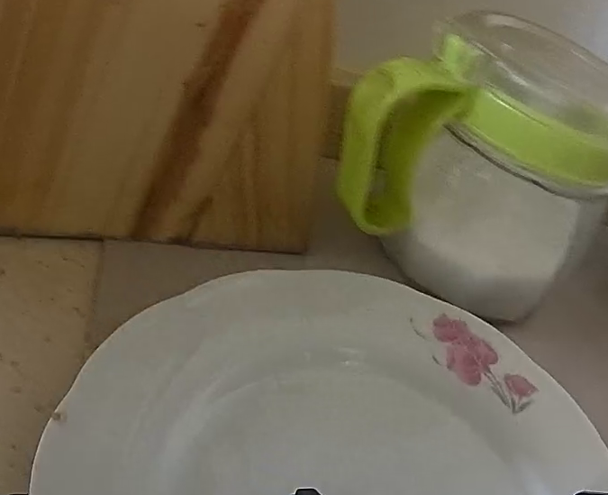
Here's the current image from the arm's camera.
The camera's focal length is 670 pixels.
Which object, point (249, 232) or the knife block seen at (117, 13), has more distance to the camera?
point (249, 232)
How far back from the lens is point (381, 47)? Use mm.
300
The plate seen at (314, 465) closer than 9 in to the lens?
yes
